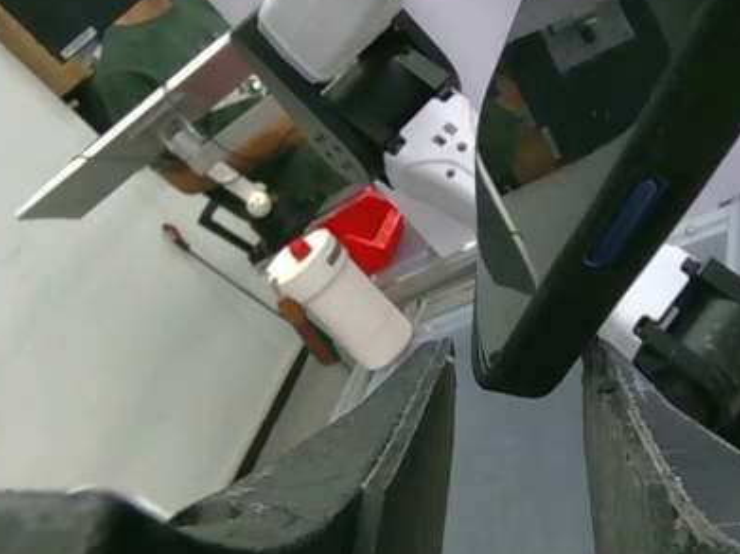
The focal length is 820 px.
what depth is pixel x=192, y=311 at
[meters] Around 3.000 meters.
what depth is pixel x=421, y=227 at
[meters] Around 1.171 meters.
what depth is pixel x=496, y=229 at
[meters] Around 0.149 meters.
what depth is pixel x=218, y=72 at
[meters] Around 1.166 meters.
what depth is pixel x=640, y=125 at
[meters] Around 0.089 meters.
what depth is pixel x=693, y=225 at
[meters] Around 0.748 meters.
